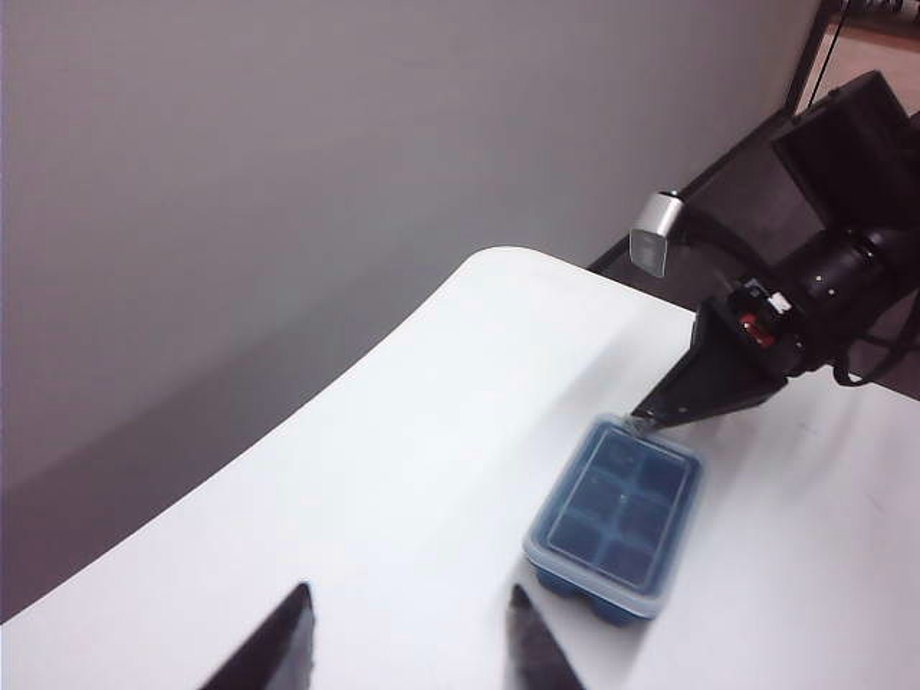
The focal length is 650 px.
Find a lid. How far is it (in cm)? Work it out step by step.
Pixel: (620, 496)
Edge pixels: (555, 484), (677, 549)
Apparent size = √((677 − 555)² + (549 − 484)²) = 138 px
Physical size ≈ 6.6 cm
Distance from the camera = focal length × physical size ÷ apparent size = 650 × 6.6 ÷ 138 = 31.1 cm
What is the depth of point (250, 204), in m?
0.752
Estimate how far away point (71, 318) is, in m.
0.627
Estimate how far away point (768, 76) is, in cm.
254.8
